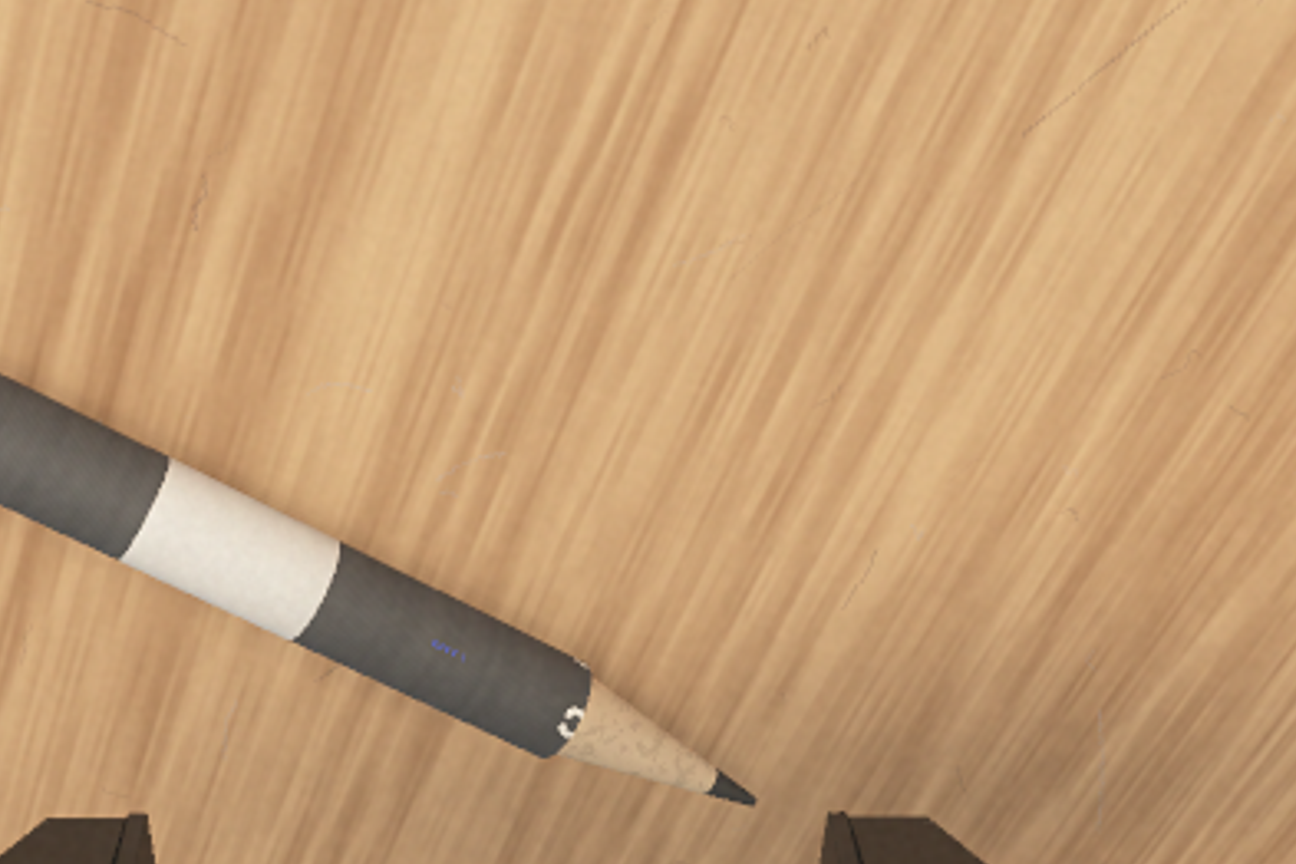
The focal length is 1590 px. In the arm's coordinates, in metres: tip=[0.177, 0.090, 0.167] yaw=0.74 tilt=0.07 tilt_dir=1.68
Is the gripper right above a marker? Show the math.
Marker: pixel (235, 552)
Where the gripper would land: (463, 419)
Error right in the image: about -0.031 m
Error up in the image: about -0.012 m
Image right, in the arm's axes = (cos(yaw), sin(yaw)) = (cos(0.74), sin(0.74)) = (0.738, 0.674)
Image up, in the arm's axes = (-sin(yaw), cos(yaw)) = (-0.674, 0.738)
Move = error right * image right + error up * image up = -0.031 * (0.738, 0.674) + (-0.012) * (-0.674, 0.738) = (-0.015, -0.030) m
Goal = tip + move = (0.177, 0.090) + (-0.015, -0.030) = (0.162, 0.060) m
Distance to move = sqrt((-0.015)^2 + (-0.030)^2) = 0.034 m
Lined up (within 0.02 m)? 0.034 >= 0.02, so no
